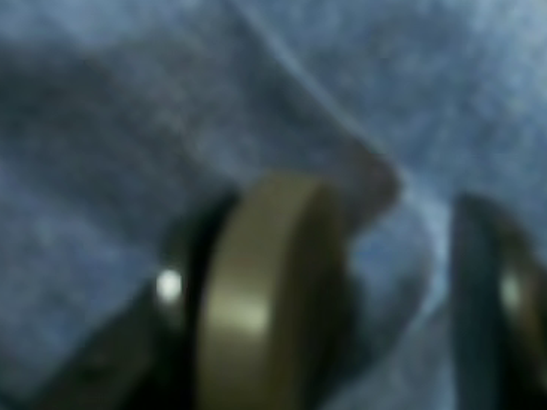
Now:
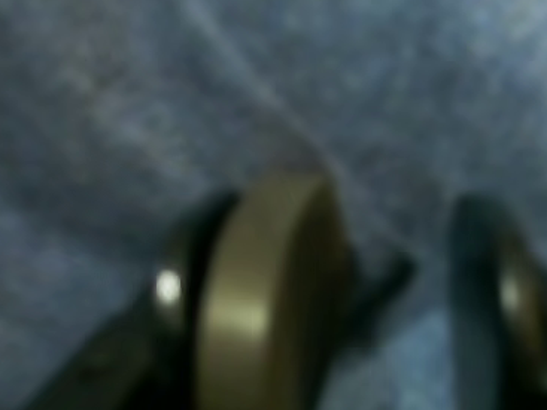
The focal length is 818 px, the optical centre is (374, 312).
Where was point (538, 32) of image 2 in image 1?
out of view
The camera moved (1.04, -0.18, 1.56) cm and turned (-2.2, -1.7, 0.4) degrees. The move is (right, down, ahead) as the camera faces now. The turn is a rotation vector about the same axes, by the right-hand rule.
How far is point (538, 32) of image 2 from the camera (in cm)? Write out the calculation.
In image 1: out of view, so can't triangulate
Estimated depth ≈ 10.3 cm
